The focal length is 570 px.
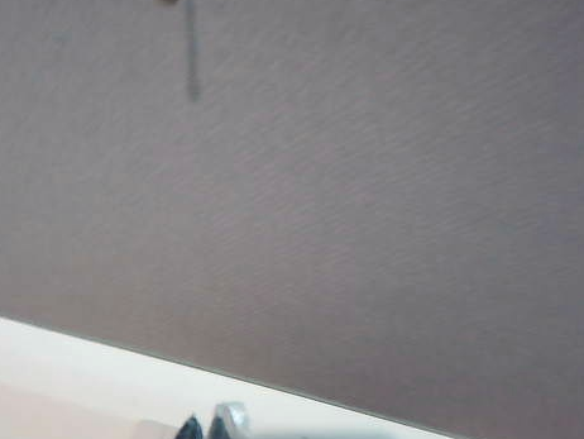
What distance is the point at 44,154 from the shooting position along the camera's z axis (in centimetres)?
19.8

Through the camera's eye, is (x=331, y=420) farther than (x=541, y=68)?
Yes

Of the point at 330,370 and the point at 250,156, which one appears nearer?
the point at 250,156

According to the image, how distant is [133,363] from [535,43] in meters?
0.244

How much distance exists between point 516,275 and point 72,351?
221mm

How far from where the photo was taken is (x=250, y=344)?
0.877 ft

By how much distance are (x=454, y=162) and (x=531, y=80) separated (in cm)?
3.1

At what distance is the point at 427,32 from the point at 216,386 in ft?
0.718

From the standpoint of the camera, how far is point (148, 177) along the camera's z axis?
0.641 feet

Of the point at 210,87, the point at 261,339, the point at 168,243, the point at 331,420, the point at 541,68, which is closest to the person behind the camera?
the point at 541,68

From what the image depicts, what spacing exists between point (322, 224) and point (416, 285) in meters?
0.043

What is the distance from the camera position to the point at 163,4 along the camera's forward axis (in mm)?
146

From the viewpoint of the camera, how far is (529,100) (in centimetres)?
14.7

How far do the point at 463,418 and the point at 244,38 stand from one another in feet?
0.695

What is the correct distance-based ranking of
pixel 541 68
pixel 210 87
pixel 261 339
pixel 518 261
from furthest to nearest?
pixel 261 339, pixel 518 261, pixel 210 87, pixel 541 68

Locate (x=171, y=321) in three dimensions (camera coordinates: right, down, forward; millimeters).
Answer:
(-56, 48, 266)

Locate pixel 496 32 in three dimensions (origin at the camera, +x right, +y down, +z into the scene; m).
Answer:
(0.047, -0.043, 0.135)

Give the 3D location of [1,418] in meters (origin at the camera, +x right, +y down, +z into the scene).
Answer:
(-0.138, 0.095, 0.272)

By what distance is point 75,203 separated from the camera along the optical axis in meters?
0.214

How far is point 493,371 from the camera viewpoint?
24.2 cm

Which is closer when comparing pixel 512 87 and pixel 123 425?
pixel 512 87

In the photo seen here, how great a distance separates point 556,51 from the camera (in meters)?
0.136

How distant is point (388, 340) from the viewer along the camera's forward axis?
241 mm
